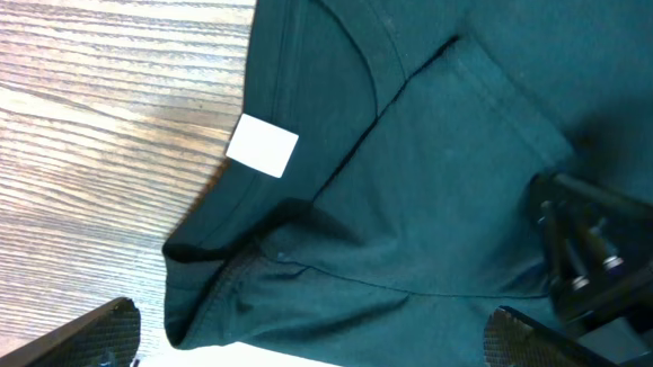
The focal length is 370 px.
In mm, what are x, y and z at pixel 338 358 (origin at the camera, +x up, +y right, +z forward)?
(-123, 9, 255)

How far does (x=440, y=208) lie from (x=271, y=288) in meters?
0.121

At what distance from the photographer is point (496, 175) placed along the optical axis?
0.240m

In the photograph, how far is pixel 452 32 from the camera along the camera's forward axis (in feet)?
0.702

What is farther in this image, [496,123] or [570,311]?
[496,123]

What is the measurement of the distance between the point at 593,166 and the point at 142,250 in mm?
300

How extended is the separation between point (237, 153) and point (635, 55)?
25.1 cm

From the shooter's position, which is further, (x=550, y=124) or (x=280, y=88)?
(x=550, y=124)

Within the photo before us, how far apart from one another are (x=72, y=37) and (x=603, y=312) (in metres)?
0.304

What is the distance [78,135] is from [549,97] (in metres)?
0.283

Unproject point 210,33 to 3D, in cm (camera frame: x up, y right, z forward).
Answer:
(8.2, -6.3, 19.8)

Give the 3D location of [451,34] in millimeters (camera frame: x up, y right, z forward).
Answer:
(86, 72, 214)

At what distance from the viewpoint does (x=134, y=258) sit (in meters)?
0.227

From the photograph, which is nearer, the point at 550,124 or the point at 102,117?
the point at 102,117

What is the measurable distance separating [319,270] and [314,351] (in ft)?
0.205

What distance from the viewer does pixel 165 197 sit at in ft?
0.718

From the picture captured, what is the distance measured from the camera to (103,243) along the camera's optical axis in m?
0.222

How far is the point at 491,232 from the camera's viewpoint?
0.249 meters

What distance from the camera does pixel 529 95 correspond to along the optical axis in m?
0.229

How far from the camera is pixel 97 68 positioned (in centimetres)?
19.5

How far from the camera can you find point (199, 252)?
228 mm
